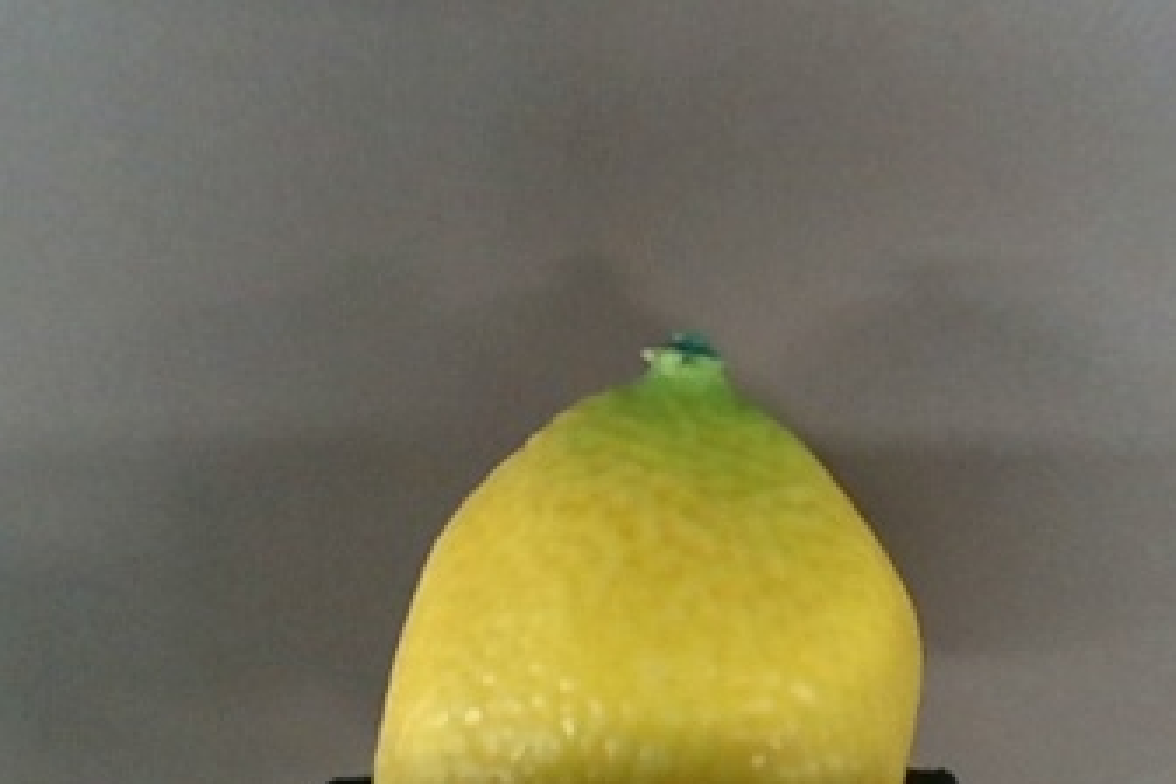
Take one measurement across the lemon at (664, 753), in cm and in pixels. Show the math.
Actual span ≈ 5.7 cm
Opposite edges: (383, 720), (901, 781)
Span in the image = √((901 - 383)² + (781 - 720)²) = 522 px
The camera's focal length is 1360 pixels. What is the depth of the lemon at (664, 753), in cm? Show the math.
Depth = focal length · actual span / span in the image = 1360 · 5.7 / 522 = 14.9 cm
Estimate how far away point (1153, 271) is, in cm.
17.7
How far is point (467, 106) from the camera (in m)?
0.179
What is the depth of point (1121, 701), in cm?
20.2
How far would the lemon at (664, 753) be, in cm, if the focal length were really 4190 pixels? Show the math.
Depth = focal length · actual span / span in the image = 4190 · 5.7 / 522 = 45.8 cm
